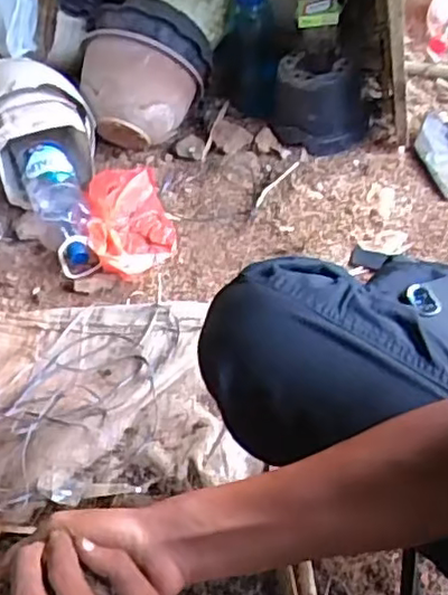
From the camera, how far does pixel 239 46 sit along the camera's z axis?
121.6 centimetres

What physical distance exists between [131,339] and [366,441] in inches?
23.66

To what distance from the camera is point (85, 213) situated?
3.602 feet

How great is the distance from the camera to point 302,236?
1.097 m

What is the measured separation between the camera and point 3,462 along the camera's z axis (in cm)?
89.4

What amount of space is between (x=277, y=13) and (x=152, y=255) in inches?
19.19

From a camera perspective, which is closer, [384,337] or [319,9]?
[384,337]

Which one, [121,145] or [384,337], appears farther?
[121,145]

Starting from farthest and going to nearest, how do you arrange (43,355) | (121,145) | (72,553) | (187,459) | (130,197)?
(121,145) → (130,197) → (43,355) → (187,459) → (72,553)

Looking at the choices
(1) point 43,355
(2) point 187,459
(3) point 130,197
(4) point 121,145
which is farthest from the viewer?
(4) point 121,145

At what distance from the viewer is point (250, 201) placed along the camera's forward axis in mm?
1164

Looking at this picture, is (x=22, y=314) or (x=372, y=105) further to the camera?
(x=372, y=105)

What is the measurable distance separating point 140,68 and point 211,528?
35.13 inches

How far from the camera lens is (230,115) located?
1.291 metres

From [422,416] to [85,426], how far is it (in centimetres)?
56.2

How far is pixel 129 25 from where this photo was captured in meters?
1.138

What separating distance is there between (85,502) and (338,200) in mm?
617

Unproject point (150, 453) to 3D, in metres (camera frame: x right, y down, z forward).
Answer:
(-0.096, 0.205, 0.889)

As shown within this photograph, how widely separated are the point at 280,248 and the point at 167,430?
1.160 ft

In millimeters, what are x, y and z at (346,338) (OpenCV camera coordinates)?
(87, 29, 481)

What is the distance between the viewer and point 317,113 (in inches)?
44.63

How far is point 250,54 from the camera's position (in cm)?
122.9

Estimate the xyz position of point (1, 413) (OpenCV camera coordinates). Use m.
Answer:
(-0.302, 0.158, 0.932)
